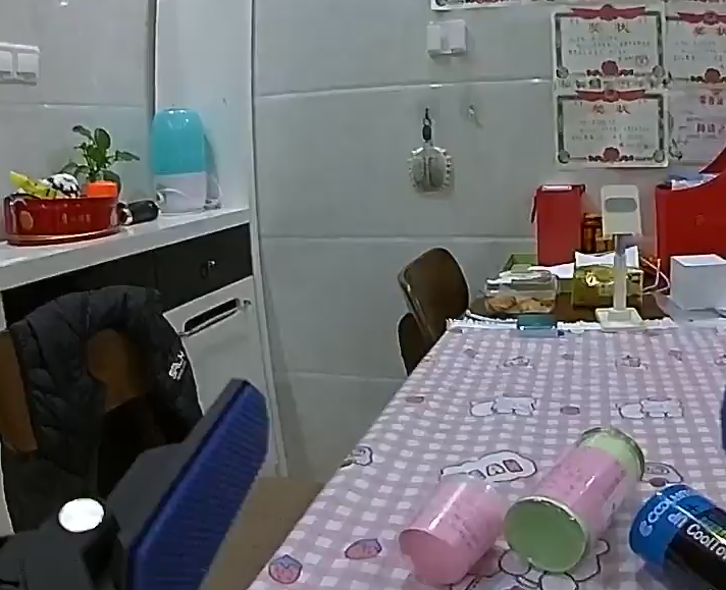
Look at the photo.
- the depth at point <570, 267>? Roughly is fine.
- 127 cm.
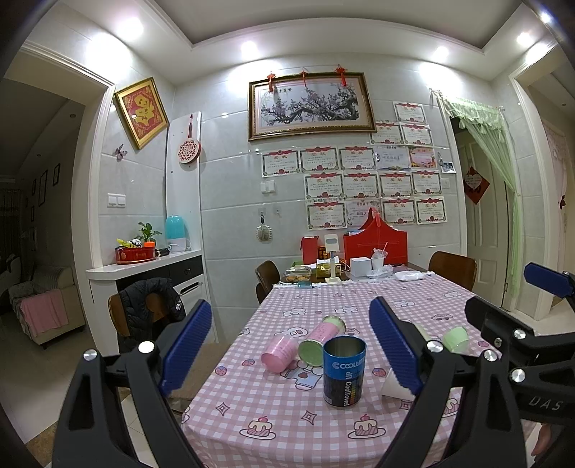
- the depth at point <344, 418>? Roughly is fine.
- 25 cm.
